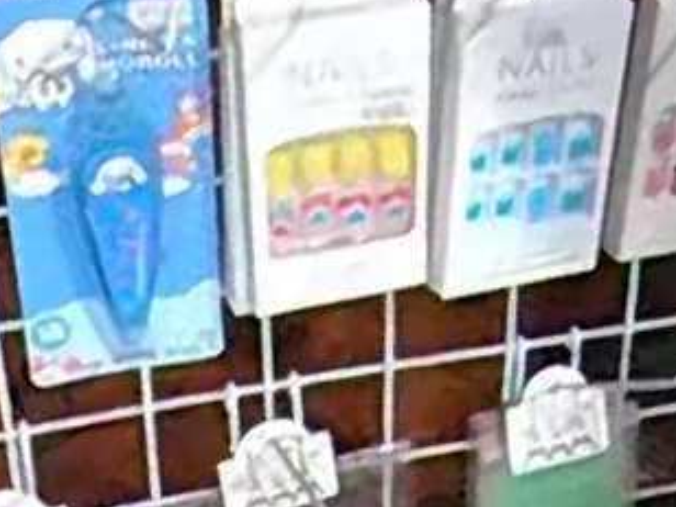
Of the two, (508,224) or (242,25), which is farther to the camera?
(508,224)

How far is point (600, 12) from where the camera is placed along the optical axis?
543mm

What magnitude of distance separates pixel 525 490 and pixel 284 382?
12.9cm

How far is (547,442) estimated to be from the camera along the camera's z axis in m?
0.66

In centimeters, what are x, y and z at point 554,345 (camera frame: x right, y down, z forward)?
(9.5, 4.1, 65.0)

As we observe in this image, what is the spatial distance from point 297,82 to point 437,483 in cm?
23.0

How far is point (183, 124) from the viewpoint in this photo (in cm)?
54.3

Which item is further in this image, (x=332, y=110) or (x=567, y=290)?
(x=567, y=290)

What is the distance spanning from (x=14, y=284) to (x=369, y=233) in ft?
0.43

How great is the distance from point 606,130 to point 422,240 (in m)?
0.08

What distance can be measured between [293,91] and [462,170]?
0.08 metres

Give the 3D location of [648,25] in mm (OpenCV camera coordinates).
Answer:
(119, -87, 565)

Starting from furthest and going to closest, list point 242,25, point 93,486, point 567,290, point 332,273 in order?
point 93,486 → point 567,290 → point 332,273 → point 242,25

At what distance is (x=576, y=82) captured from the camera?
55.4 cm

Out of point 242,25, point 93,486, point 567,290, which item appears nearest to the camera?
point 242,25

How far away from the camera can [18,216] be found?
1.772 ft

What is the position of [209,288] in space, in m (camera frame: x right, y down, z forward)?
(-0.049, 0.014, 0.580)

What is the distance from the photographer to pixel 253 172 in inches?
21.11

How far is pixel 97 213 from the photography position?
1.779 feet

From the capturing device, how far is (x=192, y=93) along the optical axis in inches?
21.12

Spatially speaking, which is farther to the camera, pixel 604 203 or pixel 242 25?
pixel 604 203

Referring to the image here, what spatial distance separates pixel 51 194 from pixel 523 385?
0.23m

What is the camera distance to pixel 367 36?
51.7 cm
